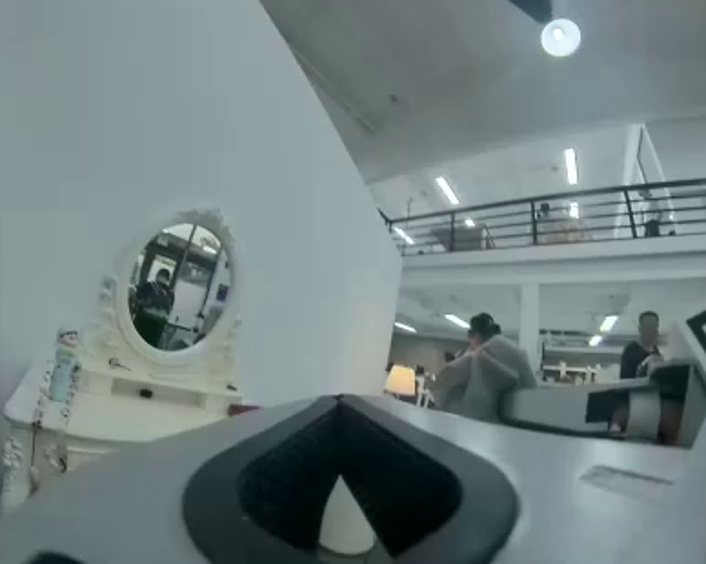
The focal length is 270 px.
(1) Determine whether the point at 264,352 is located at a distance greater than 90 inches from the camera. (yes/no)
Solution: no
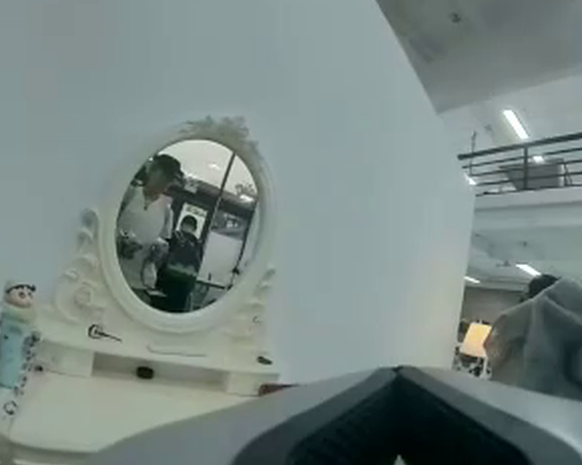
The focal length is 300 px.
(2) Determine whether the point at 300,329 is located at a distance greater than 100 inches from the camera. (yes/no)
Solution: no
